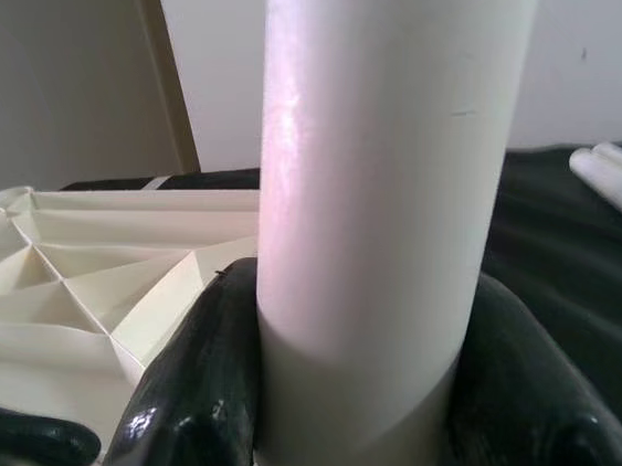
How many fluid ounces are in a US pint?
There are 16 US fluid ounces in a US pint.

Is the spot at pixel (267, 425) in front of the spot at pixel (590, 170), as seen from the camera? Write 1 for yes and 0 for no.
1

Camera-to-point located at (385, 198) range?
~56 mm

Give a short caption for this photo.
White cylinder between black gripper fingers

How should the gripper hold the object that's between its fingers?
Grip it evenly from both sides with steady pressure, since its smooth, rounded surface could slip or roll.

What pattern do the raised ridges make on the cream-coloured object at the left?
They cross one another at angles, splitting it into angular sections.

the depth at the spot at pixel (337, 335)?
~61 mm

